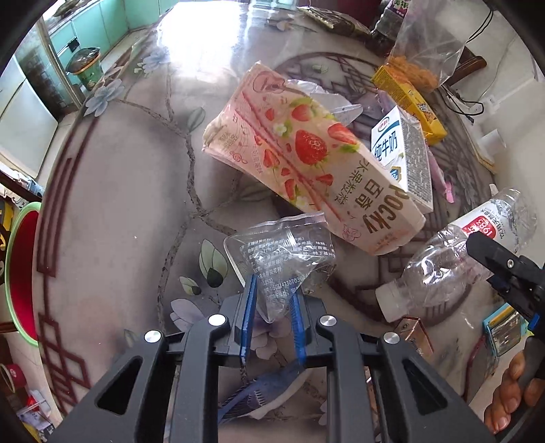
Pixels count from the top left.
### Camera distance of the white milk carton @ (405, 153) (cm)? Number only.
14.2

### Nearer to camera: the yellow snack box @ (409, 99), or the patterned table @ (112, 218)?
patterned table

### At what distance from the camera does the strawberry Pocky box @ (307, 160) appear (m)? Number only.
0.125

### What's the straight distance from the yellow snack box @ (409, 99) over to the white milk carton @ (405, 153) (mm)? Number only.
150

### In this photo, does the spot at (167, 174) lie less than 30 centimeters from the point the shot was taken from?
yes

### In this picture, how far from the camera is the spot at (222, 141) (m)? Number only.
0.141

